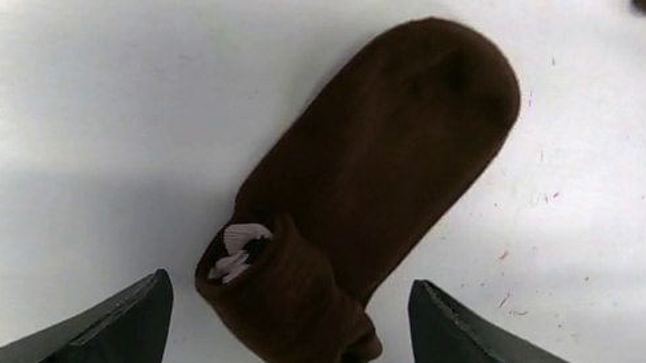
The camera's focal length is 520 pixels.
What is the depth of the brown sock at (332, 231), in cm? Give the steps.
Actual size ≈ 14.4 cm
Opposite edges: (260, 354), (455, 24)
Apparent size = √((455 − 260)² + (354 − 24)²) = 383 px
Distance = focal length × actual size ÷ apparent size = 520 × 14.4 ÷ 383 = 19.6 cm
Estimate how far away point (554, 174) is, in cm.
25.9
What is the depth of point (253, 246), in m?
0.186
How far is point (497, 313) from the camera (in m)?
0.276
